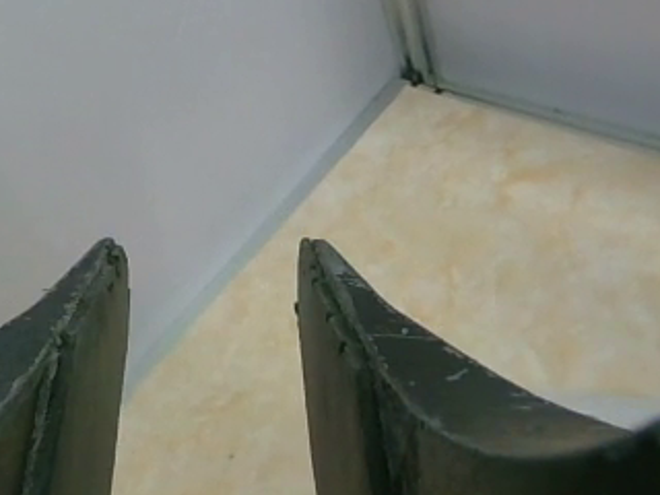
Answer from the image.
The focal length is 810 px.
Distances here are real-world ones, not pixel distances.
Prompt: What's the as-the-crow-flies distance from the point at x=590, y=133 to the point at x=648, y=130?
Response: 4.6 cm

Prompt: Report the depth value at the point at x=590, y=133.
Response: 72.8 cm

Prompt: Find the real distance, not the image one, between the point at x=421, y=262 and the point at x=613, y=262.
Response: 14.2 cm

Prompt: What is the distance between the camera and the point at x=648, y=130?
Response: 72.4 cm

